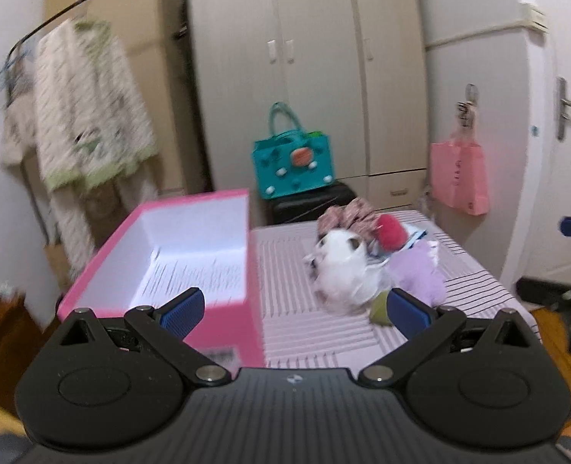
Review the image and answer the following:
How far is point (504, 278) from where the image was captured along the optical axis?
0.832 metres

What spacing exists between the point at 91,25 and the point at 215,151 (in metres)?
0.761

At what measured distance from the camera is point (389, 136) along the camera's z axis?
119.2cm

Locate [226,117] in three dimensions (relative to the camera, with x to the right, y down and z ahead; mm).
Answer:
(-236, -454, 1054)

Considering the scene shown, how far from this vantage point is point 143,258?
0.445m

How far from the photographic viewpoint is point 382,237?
1.367 feet

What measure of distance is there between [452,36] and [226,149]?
3.558 feet

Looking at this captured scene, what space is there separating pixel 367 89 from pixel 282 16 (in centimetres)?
47.9

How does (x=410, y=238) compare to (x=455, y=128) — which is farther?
(x=455, y=128)

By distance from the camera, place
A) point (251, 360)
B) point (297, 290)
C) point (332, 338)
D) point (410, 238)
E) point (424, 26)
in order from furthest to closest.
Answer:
point (424, 26), point (410, 238), point (297, 290), point (332, 338), point (251, 360)

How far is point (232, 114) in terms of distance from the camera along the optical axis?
105.2cm

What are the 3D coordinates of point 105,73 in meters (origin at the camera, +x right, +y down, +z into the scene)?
(-0.677, -0.582, 0.784)

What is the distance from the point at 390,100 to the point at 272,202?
705 millimetres

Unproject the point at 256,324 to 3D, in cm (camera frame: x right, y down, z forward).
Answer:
(-2.9, 9.0, 26.8)

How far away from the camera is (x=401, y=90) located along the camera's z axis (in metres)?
1.098

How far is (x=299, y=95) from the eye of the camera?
1060mm

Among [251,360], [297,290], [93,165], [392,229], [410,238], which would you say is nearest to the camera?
[251,360]

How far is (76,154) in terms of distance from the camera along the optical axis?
68.9cm

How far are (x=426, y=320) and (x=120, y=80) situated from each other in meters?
1.203

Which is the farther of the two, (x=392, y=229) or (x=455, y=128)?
(x=455, y=128)

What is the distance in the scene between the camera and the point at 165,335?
7.9cm

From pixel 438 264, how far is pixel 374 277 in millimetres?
156

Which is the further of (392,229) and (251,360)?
(392,229)
